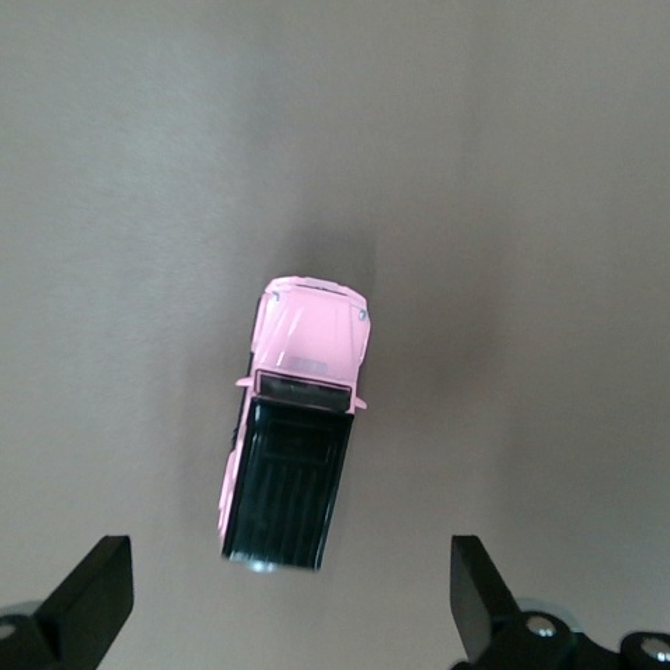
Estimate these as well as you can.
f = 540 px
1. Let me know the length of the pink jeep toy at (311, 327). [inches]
~4.9 inches
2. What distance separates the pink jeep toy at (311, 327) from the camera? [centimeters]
~23.0 centimeters
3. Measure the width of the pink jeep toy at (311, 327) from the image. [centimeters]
~4.4 centimeters
